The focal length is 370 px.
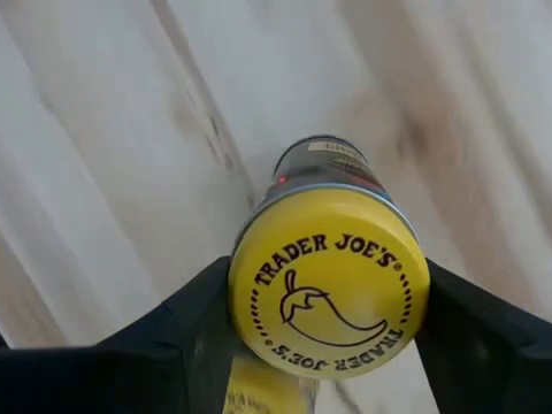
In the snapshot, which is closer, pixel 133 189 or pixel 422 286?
pixel 422 286

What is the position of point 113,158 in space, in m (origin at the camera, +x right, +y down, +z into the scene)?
(-0.101, -0.030, 0.234)

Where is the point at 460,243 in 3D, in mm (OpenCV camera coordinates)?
(101, 20, 200)

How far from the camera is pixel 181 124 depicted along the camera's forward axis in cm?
22.0

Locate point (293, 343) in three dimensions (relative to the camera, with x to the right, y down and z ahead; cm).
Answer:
(0.4, 3.3, 9.0)

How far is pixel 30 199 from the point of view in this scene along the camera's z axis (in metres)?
0.25

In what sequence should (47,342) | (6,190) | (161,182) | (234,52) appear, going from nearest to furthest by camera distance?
(234,52) → (161,182) → (6,190) → (47,342)

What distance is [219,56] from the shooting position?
0.680 feet

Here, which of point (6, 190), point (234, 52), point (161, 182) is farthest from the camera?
point (6, 190)

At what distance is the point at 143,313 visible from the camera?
0.25 metres

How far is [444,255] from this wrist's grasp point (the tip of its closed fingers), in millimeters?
124

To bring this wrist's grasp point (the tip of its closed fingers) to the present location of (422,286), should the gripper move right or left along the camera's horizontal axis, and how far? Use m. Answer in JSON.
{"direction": "right", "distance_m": 0.019}

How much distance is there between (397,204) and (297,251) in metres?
0.14

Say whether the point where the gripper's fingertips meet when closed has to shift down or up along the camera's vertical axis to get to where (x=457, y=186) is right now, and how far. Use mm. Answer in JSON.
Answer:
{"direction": "up", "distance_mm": 30}

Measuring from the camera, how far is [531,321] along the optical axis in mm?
65

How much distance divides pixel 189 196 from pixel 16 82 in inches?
5.21

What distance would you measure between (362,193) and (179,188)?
165mm

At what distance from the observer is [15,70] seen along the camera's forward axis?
236mm

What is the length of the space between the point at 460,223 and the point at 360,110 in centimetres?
8.2

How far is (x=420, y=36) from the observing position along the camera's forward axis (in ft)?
0.60

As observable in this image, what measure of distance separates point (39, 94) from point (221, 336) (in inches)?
8.99

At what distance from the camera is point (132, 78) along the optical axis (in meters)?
0.22

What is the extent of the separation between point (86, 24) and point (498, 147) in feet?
0.79

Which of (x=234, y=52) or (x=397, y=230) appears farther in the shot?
(x=234, y=52)

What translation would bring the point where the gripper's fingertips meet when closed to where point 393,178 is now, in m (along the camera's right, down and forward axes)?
(0.050, -0.035, 0.092)

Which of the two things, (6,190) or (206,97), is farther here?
(6,190)

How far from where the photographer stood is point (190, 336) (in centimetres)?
6.4
